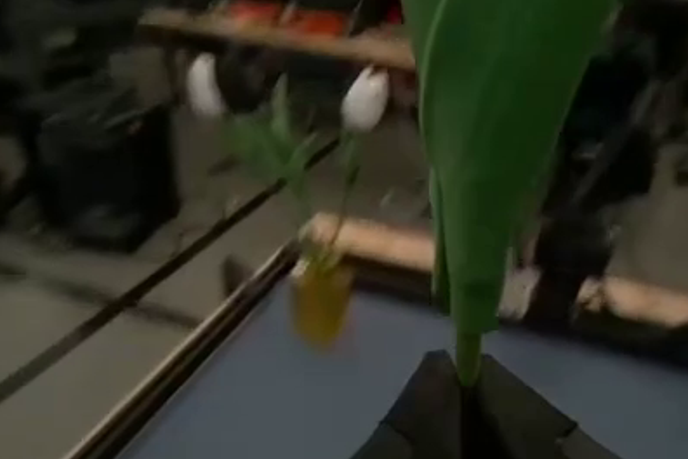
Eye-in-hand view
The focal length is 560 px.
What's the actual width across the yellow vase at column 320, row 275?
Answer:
Looks like 6.3 centimeters.
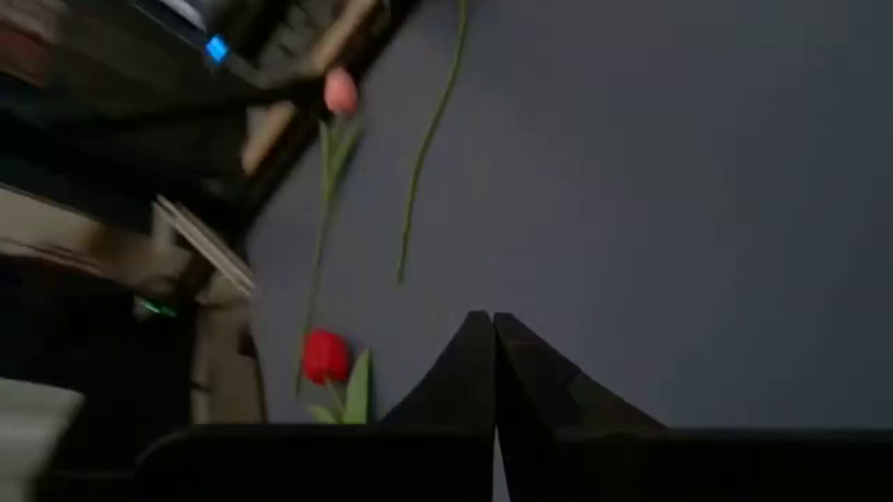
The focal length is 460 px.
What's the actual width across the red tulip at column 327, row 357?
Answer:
Looks like 3.4 centimeters.
